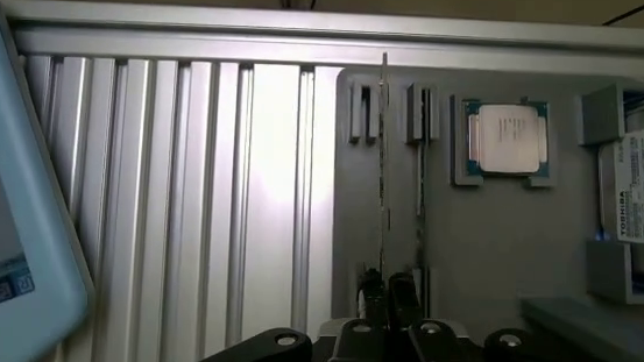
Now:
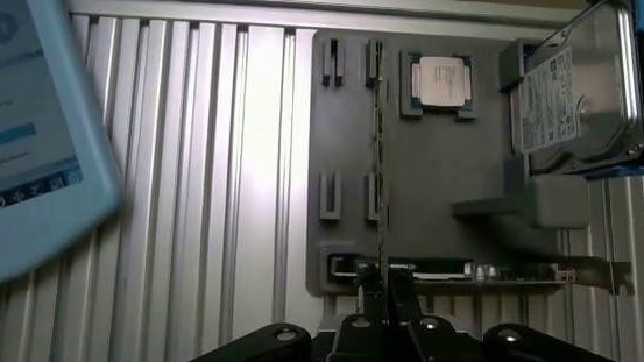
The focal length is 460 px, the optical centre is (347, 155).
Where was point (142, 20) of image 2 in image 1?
[118, 59]
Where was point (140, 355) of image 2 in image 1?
out of view
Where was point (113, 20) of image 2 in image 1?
[82, 60]
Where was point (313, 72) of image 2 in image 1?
[338, 127]
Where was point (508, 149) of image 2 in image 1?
[593, 226]
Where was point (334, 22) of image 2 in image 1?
[365, 56]
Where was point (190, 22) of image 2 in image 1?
[179, 61]
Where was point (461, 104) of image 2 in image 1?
[535, 169]
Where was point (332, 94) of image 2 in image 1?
[362, 155]
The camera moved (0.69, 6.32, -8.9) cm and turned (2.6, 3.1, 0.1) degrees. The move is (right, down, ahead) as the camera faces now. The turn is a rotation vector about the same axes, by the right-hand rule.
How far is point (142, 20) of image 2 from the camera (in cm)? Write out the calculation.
Match in image 1: (118, 59)
Lens distortion: small
Corrected for the turn = (118, 59) rotated by (-2.6, -3.1, -0.1) degrees = (88, 79)
Parallax in y = 79 − 20 = 59 px
Pixels from centre = 79 − 155 = -76 px
Depth = (focal length × move down − pixels from centre × move ahead) ÷ parallax = (460 × 6.32 − (-76) × (-8.9)) ÷ 59 = (2907.2 − 676.4) ÷ 59 = 2230.8 ÷ 59 = 37.8 cm
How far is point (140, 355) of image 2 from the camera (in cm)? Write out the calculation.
Match in image 1: out of view, so can't triangulate
Depth by eye ≈ 33.3 cm
